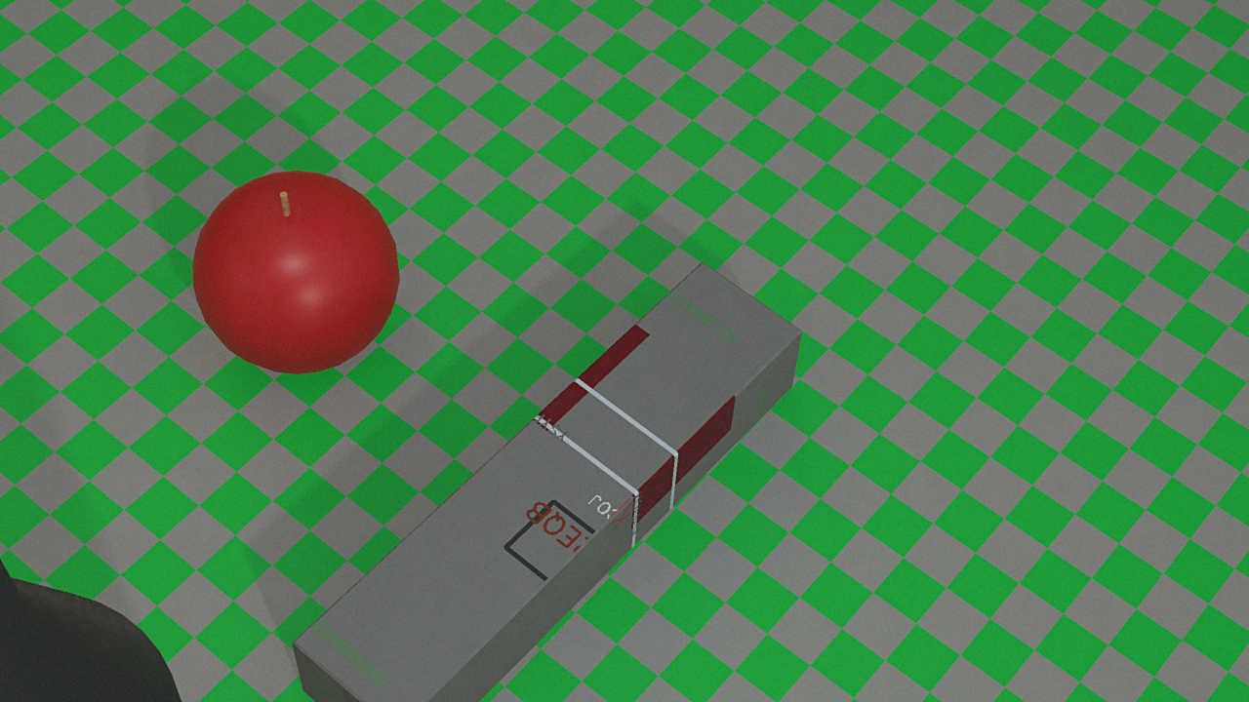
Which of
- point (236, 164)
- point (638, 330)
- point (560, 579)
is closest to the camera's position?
point (560, 579)

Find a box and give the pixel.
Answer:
(555, 504)

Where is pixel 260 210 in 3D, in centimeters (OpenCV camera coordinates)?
(-12.4, -4.8, 67.3)

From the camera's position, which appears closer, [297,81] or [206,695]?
[206,695]

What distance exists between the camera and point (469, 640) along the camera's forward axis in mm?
616

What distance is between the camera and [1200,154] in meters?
0.788

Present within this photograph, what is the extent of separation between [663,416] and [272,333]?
0.444 ft

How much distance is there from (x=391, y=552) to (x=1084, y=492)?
24.5 centimetres

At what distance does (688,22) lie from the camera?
32.28 inches

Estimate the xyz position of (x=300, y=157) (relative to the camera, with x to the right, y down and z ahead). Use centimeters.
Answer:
(-12.7, -7.6, 77.2)

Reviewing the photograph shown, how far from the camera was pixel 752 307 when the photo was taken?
69.2cm

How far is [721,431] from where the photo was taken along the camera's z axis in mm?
681

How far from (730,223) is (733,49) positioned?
9.1 centimetres

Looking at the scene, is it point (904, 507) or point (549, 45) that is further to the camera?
point (549, 45)

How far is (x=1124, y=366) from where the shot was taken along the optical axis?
0.728 meters

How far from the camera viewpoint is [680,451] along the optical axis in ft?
2.160

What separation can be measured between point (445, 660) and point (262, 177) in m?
0.188

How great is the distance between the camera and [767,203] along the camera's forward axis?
767 mm
